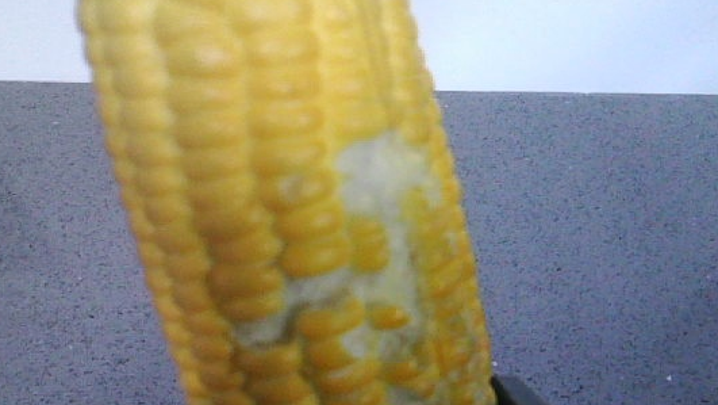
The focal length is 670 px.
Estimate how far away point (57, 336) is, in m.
0.442
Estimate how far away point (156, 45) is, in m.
0.072
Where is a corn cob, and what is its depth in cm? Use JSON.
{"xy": [276, 141], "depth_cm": 7.5}
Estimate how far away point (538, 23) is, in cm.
52.9
